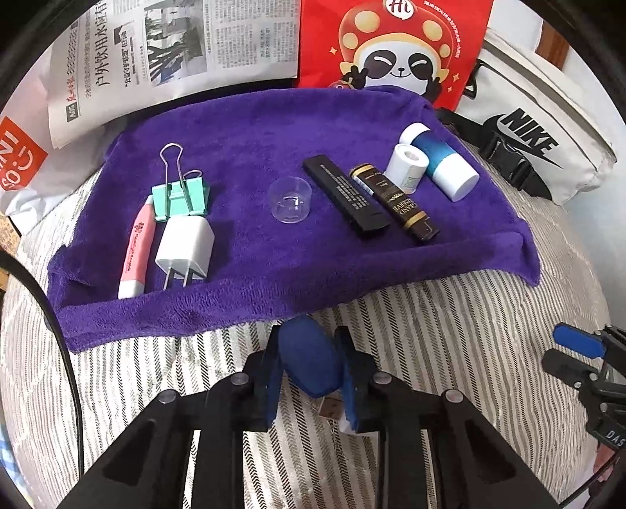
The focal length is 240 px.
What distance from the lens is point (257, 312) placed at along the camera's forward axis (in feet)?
0.353

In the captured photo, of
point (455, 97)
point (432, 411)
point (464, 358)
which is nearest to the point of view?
point (432, 411)

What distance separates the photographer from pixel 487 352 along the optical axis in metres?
0.126

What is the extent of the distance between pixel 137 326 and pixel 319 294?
0.317 feet

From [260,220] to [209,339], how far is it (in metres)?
0.082

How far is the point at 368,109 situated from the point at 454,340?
239mm

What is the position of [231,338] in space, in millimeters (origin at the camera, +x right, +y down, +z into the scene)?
(-43, 37, 125)

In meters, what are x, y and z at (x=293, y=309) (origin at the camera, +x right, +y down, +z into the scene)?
(-0.008, 0.018, 0.112)

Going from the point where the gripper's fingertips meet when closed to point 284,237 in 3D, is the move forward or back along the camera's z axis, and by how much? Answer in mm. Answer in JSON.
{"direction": "forward", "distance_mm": 20}

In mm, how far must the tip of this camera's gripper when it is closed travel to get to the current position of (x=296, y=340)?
37

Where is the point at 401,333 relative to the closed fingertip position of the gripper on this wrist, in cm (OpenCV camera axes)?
(5.4, 0.2, 0.1)

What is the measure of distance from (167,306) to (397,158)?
0.175m

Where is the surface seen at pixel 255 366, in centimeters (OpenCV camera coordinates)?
(-2.1, 3.7, 8.8)

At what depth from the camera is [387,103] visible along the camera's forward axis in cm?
21.0

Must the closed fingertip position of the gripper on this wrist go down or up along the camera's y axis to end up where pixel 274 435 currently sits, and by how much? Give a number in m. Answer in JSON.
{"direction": "down", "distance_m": 0.051}

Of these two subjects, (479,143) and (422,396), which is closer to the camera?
(422,396)

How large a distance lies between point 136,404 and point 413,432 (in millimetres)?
146

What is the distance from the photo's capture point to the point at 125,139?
0.519ft

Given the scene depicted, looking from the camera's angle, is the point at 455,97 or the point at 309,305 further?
the point at 455,97

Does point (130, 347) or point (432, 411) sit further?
point (130, 347)

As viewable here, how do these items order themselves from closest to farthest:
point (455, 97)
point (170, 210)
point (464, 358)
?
point (464, 358), point (170, 210), point (455, 97)

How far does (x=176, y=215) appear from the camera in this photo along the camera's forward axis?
0.489 feet

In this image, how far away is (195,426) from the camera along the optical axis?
0.064 m

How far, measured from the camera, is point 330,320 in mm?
132

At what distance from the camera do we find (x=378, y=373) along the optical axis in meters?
0.080

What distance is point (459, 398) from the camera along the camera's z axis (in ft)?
0.201

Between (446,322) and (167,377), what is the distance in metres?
0.174
